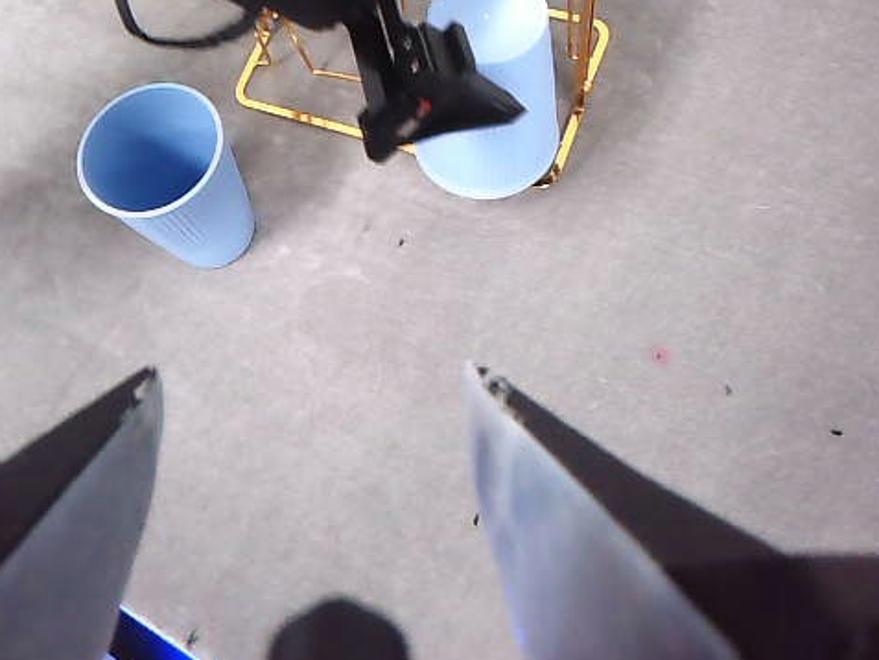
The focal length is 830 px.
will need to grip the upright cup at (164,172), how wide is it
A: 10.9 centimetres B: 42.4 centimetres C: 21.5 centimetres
A
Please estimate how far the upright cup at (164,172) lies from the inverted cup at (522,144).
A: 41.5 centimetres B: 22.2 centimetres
B
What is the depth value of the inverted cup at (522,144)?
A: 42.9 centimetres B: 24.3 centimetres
A
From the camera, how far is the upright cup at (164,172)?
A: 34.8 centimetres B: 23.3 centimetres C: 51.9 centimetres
C
